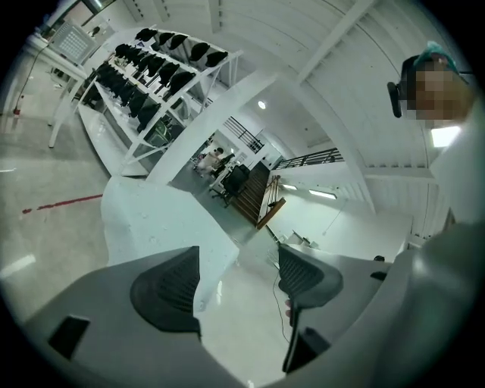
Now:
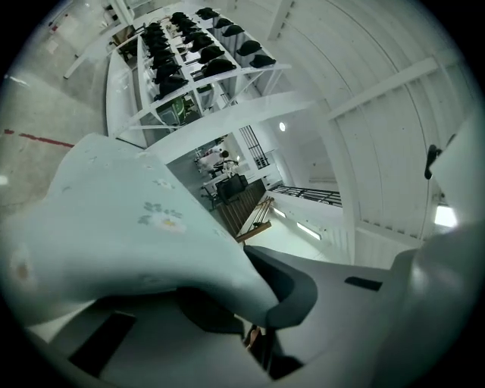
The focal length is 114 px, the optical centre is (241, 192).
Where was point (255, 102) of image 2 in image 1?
[226, 96]
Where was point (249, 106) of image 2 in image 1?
[222, 101]
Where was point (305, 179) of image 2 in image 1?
[303, 146]
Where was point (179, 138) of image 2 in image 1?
[173, 154]
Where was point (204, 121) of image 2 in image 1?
[188, 131]
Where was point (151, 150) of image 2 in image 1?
[153, 175]
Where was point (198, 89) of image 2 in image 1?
[172, 107]
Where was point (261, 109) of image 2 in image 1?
[234, 99]
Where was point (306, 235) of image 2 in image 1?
[322, 199]
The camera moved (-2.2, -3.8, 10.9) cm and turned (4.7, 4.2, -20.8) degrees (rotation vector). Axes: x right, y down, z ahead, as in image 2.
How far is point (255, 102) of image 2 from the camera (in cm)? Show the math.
Same point in image 1: (226, 96)
Lens distortion: too large to triangulate
Estimated depth ≈ 117.3 cm
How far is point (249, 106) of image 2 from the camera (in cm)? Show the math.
Same point in image 1: (222, 101)
Lens distortion: too large to triangulate
Estimated depth ≈ 116.9 cm
